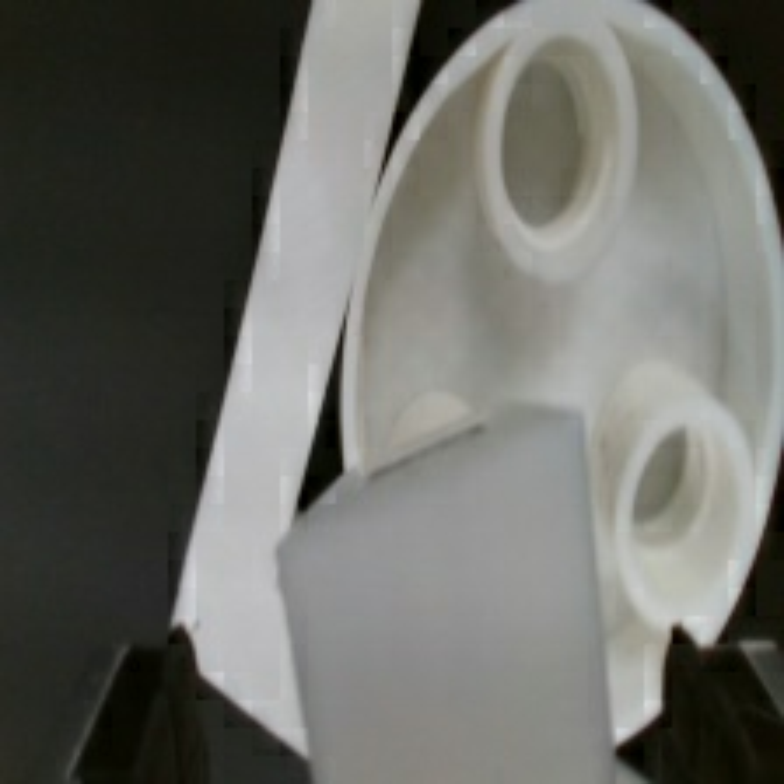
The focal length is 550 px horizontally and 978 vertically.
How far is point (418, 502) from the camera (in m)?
0.06
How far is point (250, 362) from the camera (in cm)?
12.8
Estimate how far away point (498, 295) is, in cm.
14.6
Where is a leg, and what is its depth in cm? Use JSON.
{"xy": [474, 596], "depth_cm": 6.4}
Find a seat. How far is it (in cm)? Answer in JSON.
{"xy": [439, 264], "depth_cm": 14.4}
